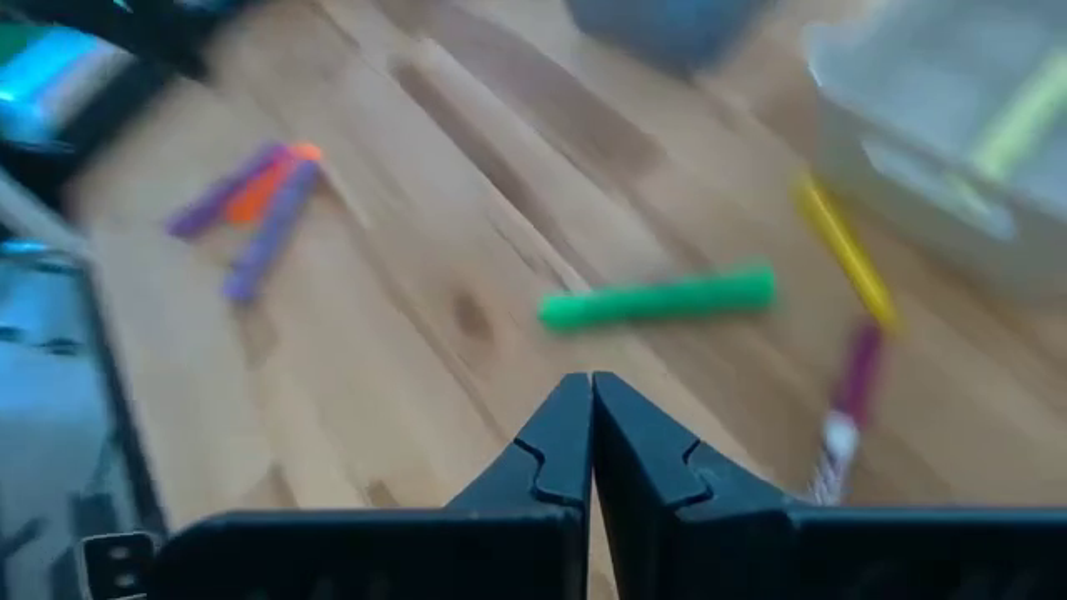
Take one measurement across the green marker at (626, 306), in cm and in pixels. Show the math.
True span ≈ 11.8 cm
Edge pixels: (541, 319), (774, 285)
Span in pixels = √((774 - 541)² + (319 - 285)²) = 235 px
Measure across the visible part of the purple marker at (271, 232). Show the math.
True span ≈ 11.9 cm
Edge pixels: (234, 299), (311, 161)
Span in pixels = √((311 - 234)² + (299 - 161)²) = 158 px
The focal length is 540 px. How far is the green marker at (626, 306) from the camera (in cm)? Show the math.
Depth = focal length × true span / span in pixels = 540 × 11.8 / 235 = 27.1 cm
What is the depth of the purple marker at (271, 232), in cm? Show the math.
Depth = focal length × true span / span in pixels = 540 × 11.9 / 158 = 40.7 cm
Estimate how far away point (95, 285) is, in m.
0.478
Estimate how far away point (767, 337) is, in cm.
26.4
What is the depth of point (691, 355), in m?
0.274
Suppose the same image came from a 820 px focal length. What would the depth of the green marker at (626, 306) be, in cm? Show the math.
Depth = focal length × true span / span in pixels = 820 × 11.8 / 235 = 41.2 cm
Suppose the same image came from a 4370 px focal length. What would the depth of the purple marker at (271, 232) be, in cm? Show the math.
Depth = focal length × true span / span in pixels = 4370 × 11.9 / 158 = 329.1 cm
